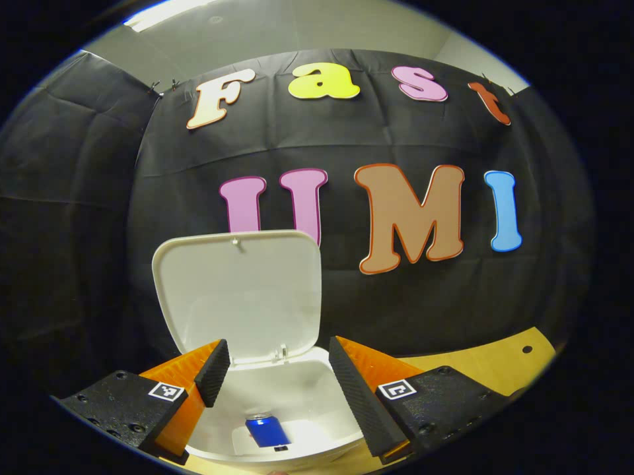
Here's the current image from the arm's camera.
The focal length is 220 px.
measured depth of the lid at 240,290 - 21 cm
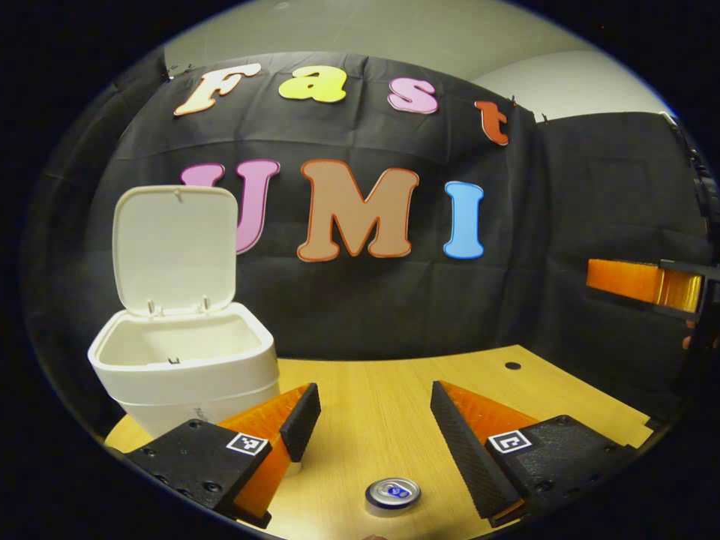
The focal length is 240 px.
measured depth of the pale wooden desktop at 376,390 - 49 cm
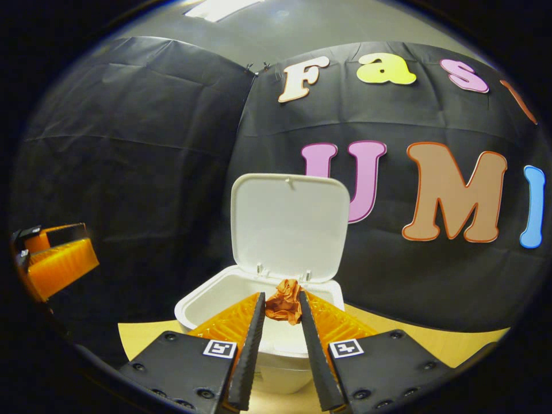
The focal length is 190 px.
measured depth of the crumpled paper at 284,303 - 13 cm
